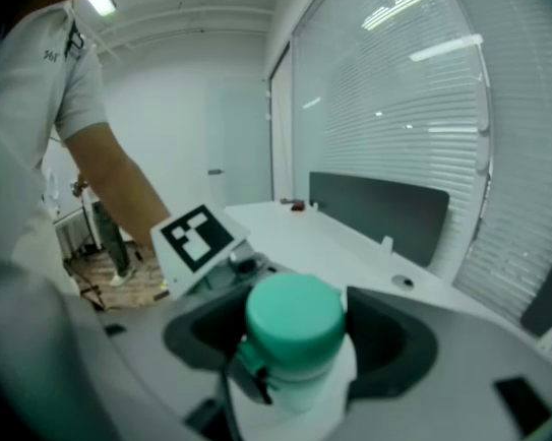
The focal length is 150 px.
Query: Please report the distance between the lens and the spot at (213, 182).
Result: It's 2.141 meters away.
Query: Compute the depth of the spot at (310, 171) in camera coordinates.
Result: 1.033 meters or so.
Query: Compute the depth of the lid in camera coordinates.
Result: It's 0.070 meters away.
